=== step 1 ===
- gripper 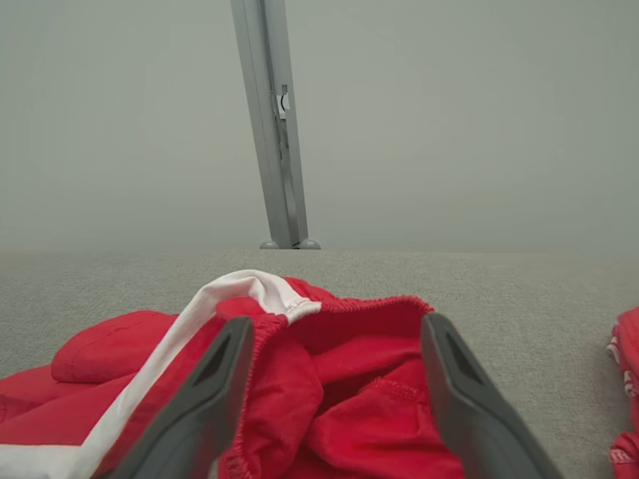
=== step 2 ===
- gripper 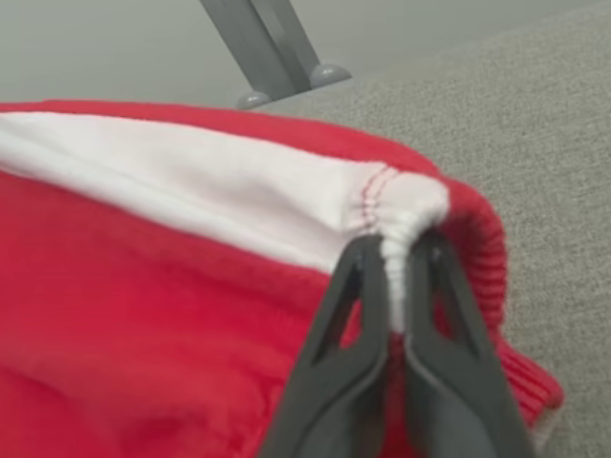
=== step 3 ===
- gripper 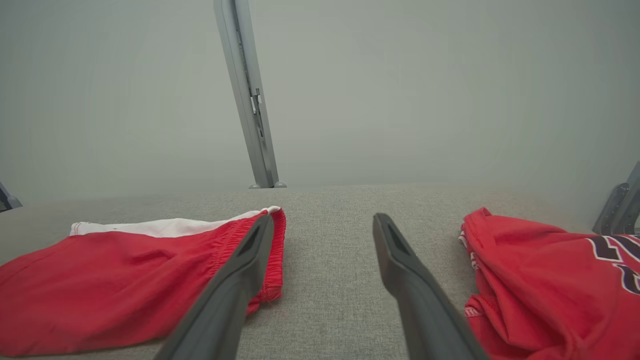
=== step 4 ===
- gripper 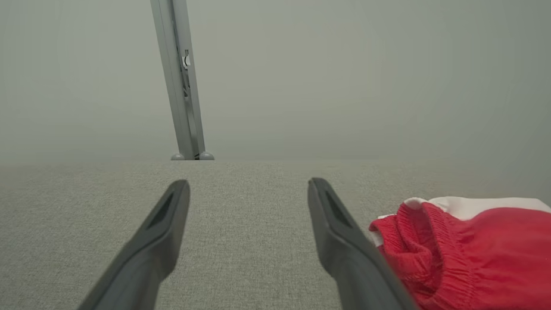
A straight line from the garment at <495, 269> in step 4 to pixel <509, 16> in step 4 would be 636 mm long.
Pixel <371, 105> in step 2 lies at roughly 312 mm from the camera.
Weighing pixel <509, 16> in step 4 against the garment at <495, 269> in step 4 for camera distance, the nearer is the garment at <495, 269> in step 4.
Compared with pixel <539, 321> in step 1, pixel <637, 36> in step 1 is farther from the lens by 237 mm.
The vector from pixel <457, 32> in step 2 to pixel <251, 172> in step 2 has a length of 515 mm.
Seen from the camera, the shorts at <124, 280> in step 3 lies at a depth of 217 mm.
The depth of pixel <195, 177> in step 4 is 417 mm.
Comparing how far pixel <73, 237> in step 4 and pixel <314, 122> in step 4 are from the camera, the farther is pixel <314, 122> in step 4.
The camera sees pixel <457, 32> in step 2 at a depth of 609 mm.
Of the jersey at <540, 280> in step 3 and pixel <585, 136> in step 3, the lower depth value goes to the jersey at <540, 280> in step 3.
